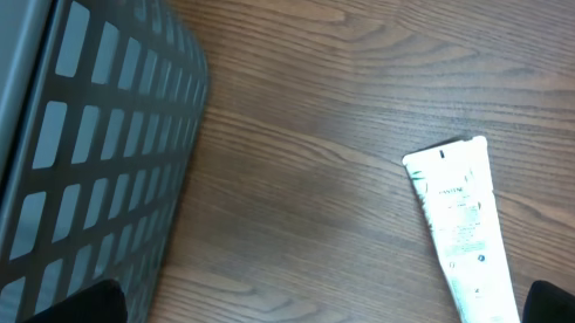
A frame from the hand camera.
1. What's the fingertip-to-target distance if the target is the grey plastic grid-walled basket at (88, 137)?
The grey plastic grid-walled basket at (88, 137) is 13.3cm away.
